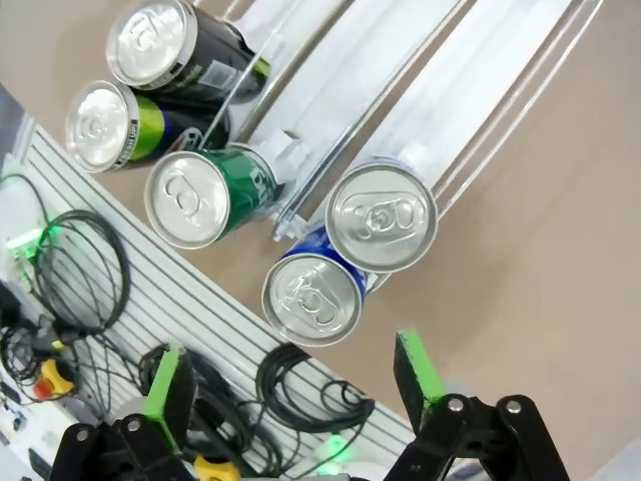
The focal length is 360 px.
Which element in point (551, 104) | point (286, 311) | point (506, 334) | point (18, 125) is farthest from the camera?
point (18, 125)

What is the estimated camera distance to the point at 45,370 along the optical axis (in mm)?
585

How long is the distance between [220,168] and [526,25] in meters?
0.273

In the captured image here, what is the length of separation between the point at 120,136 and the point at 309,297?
132mm

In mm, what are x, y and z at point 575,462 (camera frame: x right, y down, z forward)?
(343, 288, 341)

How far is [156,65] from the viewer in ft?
0.502

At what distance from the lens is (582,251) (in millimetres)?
277

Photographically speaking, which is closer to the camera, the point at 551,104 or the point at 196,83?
the point at 196,83

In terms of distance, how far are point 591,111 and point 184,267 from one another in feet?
1.768

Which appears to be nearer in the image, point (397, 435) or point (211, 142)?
point (211, 142)

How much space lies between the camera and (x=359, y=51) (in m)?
0.262

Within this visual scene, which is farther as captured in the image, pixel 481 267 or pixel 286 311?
pixel 481 267

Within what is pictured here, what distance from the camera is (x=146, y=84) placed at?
0.159 m

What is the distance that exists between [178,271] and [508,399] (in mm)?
503

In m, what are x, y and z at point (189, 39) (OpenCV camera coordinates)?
(-0.065, -0.104, 0.152)

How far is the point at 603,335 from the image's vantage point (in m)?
0.293

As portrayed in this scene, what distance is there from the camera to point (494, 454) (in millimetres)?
83

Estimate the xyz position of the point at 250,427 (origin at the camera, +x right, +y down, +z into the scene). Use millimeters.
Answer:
(-118, 301, 556)

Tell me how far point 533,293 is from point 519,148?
5.20 inches

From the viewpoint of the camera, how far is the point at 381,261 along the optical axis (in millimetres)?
166

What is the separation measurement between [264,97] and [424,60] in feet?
0.439

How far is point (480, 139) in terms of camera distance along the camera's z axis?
0.271m

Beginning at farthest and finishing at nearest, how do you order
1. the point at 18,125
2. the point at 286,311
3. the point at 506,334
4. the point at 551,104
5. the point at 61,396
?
the point at 61,396, the point at 18,125, the point at 506,334, the point at 551,104, the point at 286,311
